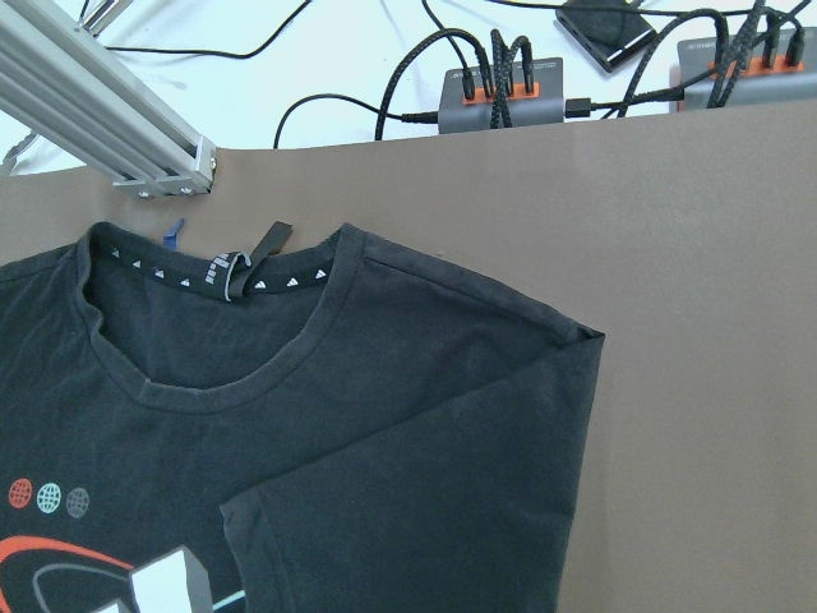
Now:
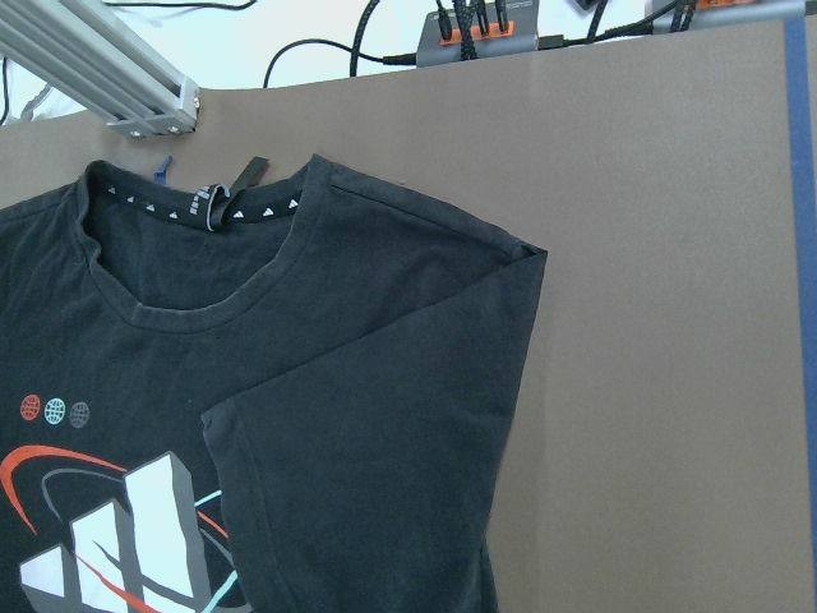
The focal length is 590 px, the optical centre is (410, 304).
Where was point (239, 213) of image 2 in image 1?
[261, 284]
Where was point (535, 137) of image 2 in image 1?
[582, 211]
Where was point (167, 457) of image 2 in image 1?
[180, 553]
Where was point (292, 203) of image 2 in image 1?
[320, 274]
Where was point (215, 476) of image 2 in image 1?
[236, 576]
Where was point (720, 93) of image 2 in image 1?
[775, 173]
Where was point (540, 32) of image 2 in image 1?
[566, 94]
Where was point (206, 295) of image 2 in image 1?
[223, 371]
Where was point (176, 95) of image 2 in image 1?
[192, 155]
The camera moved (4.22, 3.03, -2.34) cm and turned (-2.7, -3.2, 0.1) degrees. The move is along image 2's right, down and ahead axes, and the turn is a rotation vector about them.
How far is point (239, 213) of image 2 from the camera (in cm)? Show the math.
Match in image 1: (261, 284)
Lens distortion: small
With the camera's turn undone = (261, 284) rotated by (2.7, 3.2, -0.1) degrees = (295, 257)
Parallax in x = 295 − 239 = 56 px
Pixels from centre = 295 − 410 = -115 px
Depth = (focal length × move right − pixels from centre × move ahead) / parallax = (590 × 4.22 − (-115) × (-2.34)) / 56 = (2489.8 − 269.1) / 56 = 2220.7 / 56 = 39.7 cm
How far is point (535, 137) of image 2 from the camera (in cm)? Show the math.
Match in image 1: (582, 211)
Lens distortion: small
With the camera's turn undone = (582, 211) rotated by (2.7, 3.2, -0.1) degrees = (620, 180)
Parallax in x = 620 − 535 = 85 px
Pixels from centre = 620 − 410 = 210 px
Depth = (focal length × move right − pixels from centre × move ahead) / parallax = (590 × 4.22 − 210 × (-2.34)) / 85 = (2489.8 − (-491.4)) / 85 = 2981.2 / 85 = 35.1 cm
